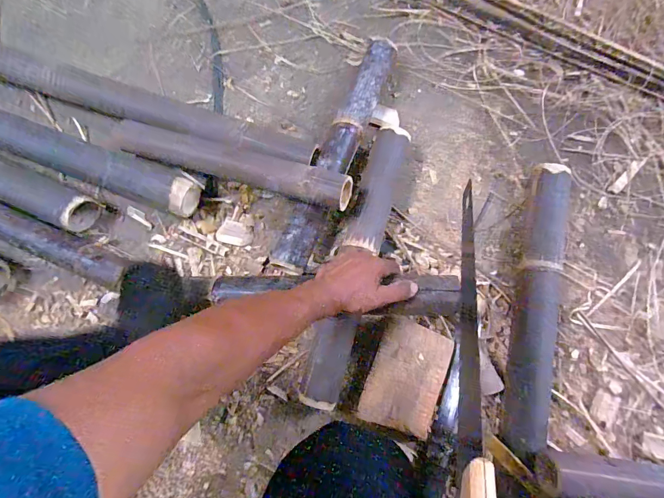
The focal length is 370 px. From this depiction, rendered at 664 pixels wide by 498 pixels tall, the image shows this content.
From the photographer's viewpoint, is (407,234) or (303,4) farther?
(303,4)

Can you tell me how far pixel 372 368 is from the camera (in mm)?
582

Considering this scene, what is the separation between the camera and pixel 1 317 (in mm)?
654

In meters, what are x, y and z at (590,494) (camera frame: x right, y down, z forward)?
(0.370, 0.351, 0.512)

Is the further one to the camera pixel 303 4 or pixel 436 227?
pixel 303 4

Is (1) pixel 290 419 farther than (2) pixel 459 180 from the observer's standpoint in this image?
No

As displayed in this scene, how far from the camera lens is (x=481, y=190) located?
69.8 centimetres

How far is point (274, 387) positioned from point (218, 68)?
0.630 m

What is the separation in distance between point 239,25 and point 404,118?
0.401 meters

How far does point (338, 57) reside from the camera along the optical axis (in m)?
0.756

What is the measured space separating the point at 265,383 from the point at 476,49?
77.7 cm

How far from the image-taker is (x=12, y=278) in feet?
2.135

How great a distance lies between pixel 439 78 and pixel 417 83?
0.161 ft

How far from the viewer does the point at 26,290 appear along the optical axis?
2.154 ft

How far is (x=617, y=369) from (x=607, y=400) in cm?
5.5

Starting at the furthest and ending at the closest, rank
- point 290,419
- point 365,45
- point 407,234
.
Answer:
point 365,45
point 407,234
point 290,419

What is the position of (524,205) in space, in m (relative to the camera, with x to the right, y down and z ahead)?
(0.351, -0.079, 0.664)

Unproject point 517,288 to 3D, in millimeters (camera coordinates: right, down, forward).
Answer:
(319, 69, 623)

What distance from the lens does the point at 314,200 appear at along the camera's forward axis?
0.620 metres

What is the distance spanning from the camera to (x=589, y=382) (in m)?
0.614

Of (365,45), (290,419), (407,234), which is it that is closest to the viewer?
(290,419)

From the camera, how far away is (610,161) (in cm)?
71.1

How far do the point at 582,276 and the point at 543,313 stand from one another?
0.450ft
